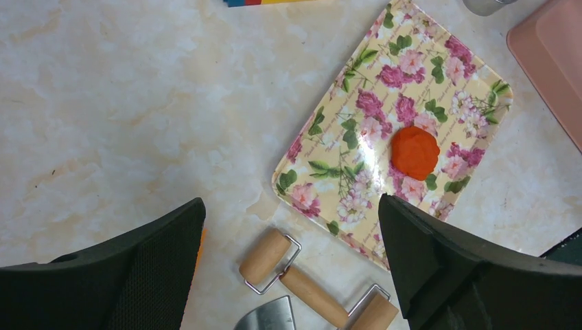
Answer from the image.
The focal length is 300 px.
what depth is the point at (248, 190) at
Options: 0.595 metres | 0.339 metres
0.339 metres
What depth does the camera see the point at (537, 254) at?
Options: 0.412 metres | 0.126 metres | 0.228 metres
0.412 metres
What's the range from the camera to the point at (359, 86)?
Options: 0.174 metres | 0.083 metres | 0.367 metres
0.367 metres
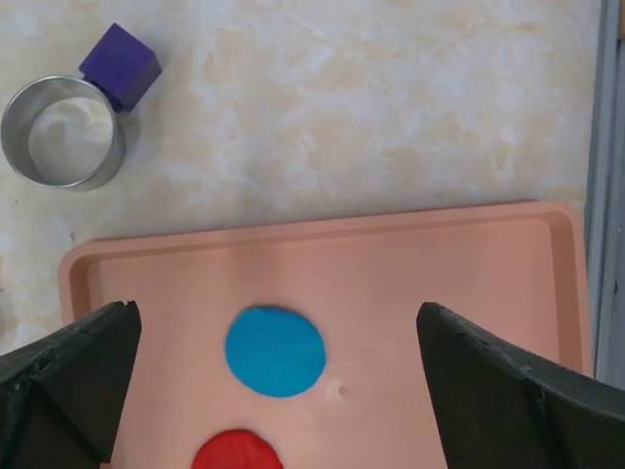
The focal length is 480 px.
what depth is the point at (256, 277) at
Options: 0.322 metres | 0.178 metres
0.322 metres
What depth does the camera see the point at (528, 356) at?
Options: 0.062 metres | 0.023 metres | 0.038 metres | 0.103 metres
0.103 metres
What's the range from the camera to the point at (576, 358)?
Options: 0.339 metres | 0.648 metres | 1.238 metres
0.339 metres
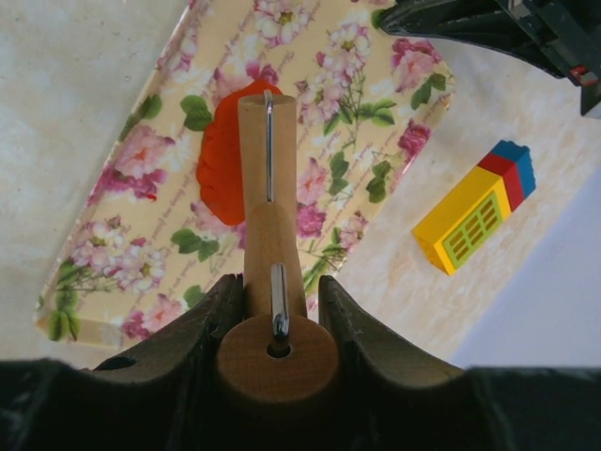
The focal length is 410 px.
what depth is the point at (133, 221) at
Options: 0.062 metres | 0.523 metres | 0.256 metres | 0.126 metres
0.256 metres
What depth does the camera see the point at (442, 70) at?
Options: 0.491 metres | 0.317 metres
0.317 metres
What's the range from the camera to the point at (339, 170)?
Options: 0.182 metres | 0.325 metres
0.325 metres
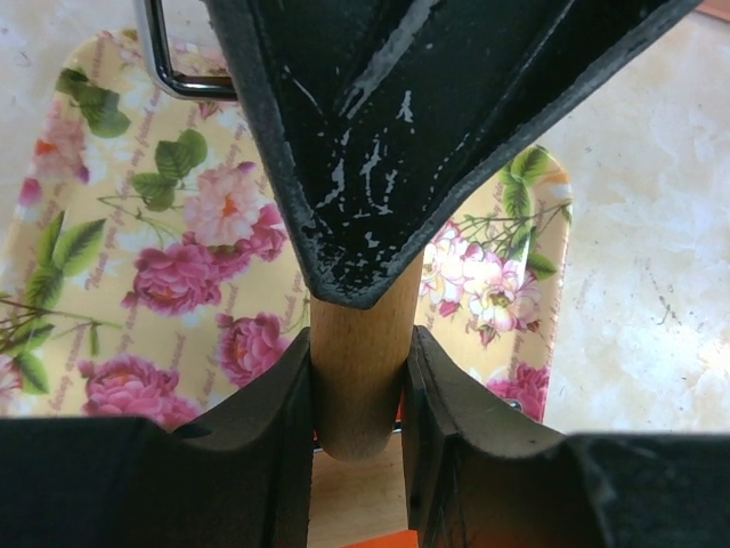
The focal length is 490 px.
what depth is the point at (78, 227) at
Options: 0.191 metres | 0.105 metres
0.191 metres
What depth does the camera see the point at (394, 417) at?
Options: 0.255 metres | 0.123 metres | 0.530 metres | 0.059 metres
0.123 metres
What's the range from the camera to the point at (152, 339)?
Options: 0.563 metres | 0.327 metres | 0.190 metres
0.190 metres
